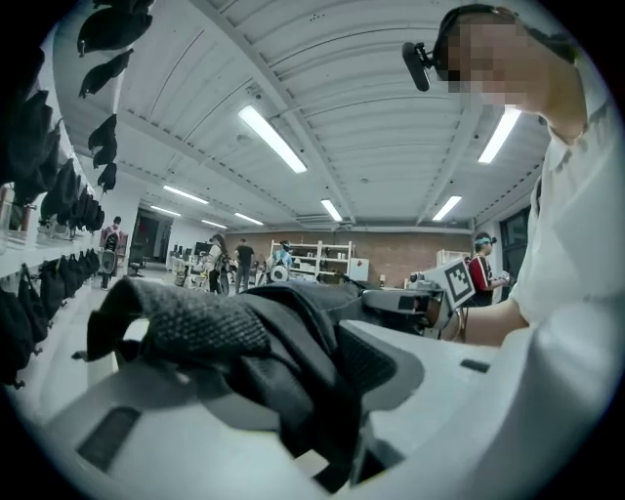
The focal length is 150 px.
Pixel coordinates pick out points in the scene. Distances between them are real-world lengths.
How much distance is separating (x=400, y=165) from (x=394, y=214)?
2108 millimetres

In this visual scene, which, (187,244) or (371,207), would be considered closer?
(371,207)

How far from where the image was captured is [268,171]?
8.765 ft

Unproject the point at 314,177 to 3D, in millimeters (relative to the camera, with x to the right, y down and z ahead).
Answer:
(89, -1434, 2754)

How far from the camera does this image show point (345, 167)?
7.707 ft

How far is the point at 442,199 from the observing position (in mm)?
2555

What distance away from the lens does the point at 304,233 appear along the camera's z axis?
5079 millimetres

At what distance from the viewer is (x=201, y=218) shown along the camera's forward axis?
4.551 m

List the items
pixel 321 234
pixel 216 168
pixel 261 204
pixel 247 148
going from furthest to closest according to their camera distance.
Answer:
pixel 321 234 > pixel 261 204 > pixel 216 168 > pixel 247 148

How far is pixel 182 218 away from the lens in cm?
436.3

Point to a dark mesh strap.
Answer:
(196,331)

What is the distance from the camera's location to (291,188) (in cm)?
333.0

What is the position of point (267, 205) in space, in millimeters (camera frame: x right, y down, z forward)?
(-1348, -1353, 4362)

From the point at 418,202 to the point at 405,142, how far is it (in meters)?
1.980

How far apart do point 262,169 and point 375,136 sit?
208.9 cm

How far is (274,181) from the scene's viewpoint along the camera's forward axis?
119.14 inches

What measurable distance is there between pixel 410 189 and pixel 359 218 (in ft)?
6.641

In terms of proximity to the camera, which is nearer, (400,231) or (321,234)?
(400,231)
